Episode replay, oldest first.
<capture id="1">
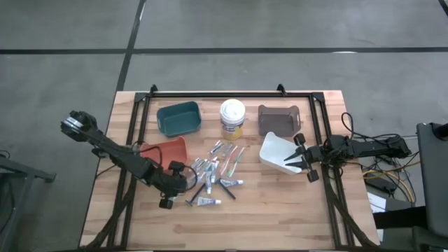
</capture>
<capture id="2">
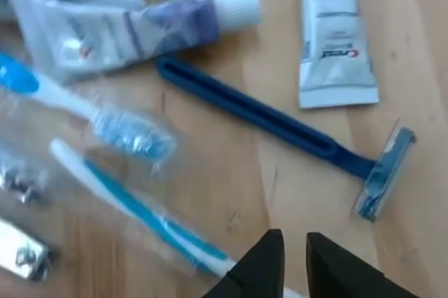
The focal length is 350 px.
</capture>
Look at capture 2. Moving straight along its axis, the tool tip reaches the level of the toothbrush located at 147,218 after 3.9 centimeters.
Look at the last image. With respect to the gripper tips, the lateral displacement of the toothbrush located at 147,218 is 6.0 centimeters left.
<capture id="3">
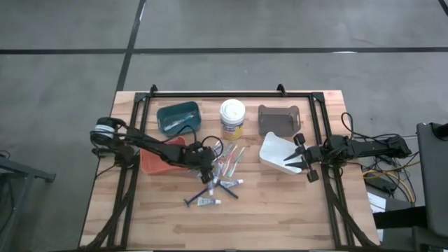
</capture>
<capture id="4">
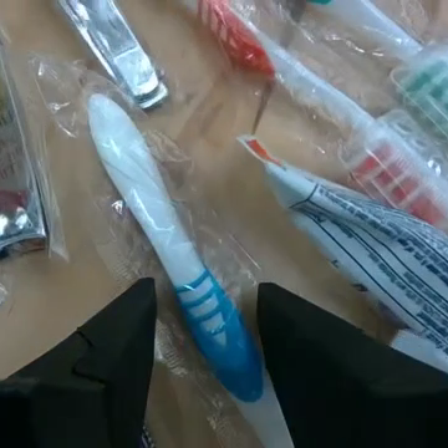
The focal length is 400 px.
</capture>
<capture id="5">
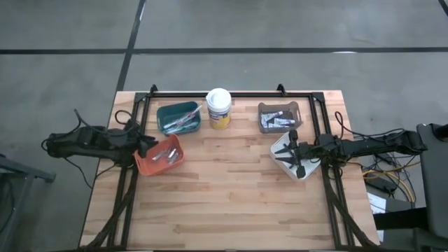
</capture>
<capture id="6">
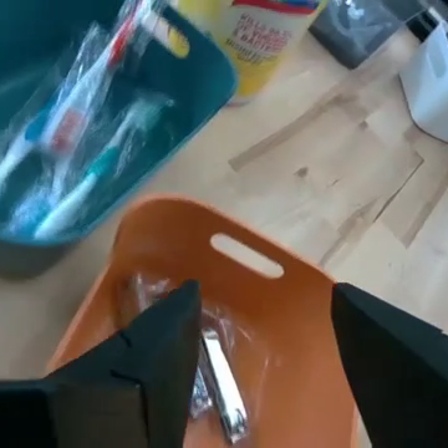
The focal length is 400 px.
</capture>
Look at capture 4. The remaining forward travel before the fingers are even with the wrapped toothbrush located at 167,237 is 0.6 centimeters.
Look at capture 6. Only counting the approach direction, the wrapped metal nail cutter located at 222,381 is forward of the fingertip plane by 9.9 centimeters.
